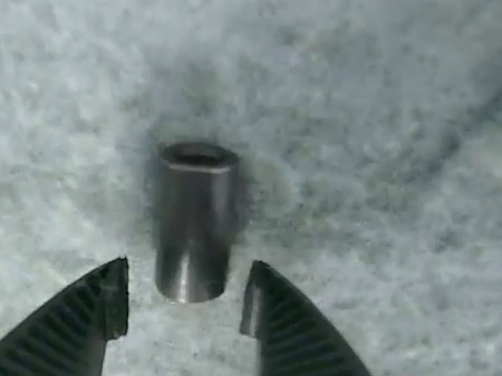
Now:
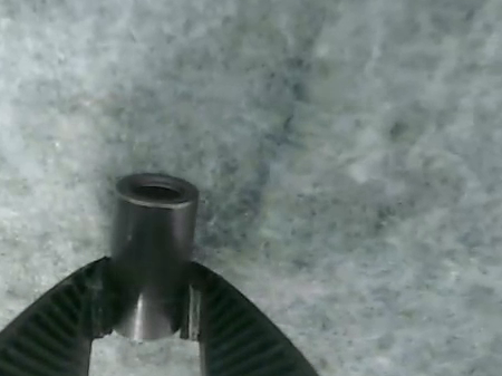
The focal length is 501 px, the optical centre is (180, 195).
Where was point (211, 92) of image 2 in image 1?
[435, 49]
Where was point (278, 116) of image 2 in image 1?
[489, 91]
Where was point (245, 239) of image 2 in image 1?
[405, 206]
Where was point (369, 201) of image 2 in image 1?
out of view
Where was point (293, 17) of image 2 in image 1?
out of view
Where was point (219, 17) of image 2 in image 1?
out of view
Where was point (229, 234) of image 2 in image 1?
[391, 198]
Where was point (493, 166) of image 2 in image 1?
out of view
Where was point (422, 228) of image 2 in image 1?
out of view
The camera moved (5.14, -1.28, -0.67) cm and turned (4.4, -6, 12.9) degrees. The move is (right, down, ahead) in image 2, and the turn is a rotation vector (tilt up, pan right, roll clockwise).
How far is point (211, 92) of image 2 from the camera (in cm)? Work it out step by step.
Same point in image 1: (435, 49)
Lens distortion: small
Without the rotation = (435, 49) rotated by (-4.4, 6, -12.9) degrees = (460, 22)
Shift in x = 460 - 211 = 249 px
Pixels from centre = 460 - 180 = 280 px
Depth = (focal length × move right - pixels from centre × move ahead) / shift = (501 × 5.14 - 280 × (-0.67)) / 249 = (2575.14 - (-187.6)) / 249 = 2762.74 / 249 = 11.1 cm
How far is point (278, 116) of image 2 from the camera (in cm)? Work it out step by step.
Same point in image 1: (489, 91)
Lens distortion: small
Without the rotation = (489, 91) rotated by (-4.4, 6, -12.9) degrees = (530, 49)
Shift in x = 530 - 278 = 252 px
Pixels from centre = 530 - 180 = 350 px
Depth = (focal length × move right - pixels from centre × move ahead) / shift = (501 × 5.14 - 350 × (-0.67)) / 252 = (2575.14 - (-234.5)) / 252 = 2809.64 / 252 = 11.1 cm
